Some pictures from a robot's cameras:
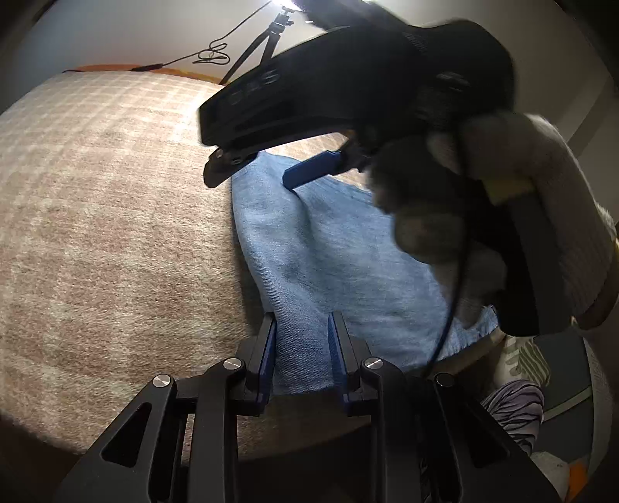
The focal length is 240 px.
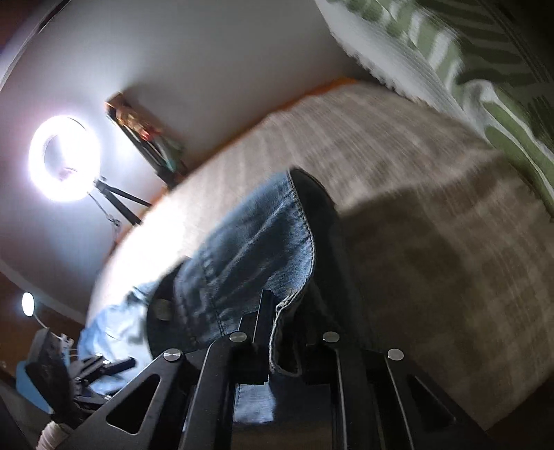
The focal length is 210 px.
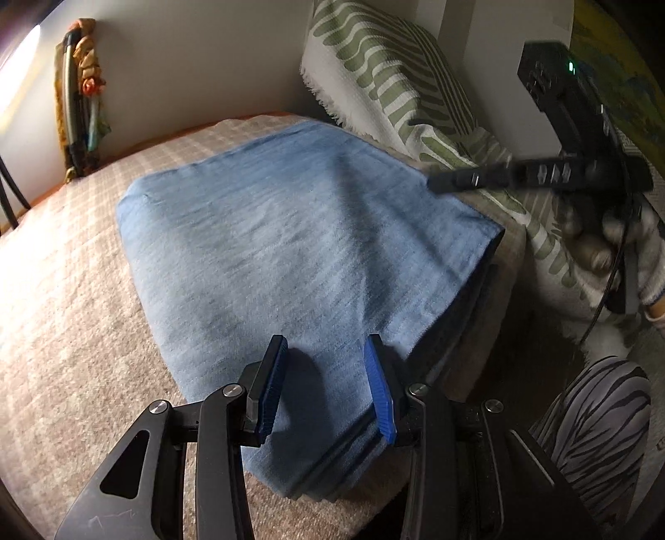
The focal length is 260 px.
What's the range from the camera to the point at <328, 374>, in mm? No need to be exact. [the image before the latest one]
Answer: 65 millimeters
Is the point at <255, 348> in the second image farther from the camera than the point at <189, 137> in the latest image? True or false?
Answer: false
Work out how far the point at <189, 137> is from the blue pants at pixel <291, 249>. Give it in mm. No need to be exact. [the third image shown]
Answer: 377 millimeters
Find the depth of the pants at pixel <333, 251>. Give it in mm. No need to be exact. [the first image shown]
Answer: 202 millimeters
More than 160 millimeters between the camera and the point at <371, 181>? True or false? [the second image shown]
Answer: true
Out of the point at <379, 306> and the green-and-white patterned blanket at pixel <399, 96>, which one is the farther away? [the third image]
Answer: the green-and-white patterned blanket at pixel <399, 96>
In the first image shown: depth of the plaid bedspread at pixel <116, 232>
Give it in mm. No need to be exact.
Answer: 124 millimeters
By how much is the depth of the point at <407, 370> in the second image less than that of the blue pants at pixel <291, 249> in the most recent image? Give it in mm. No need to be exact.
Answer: 96 millimeters
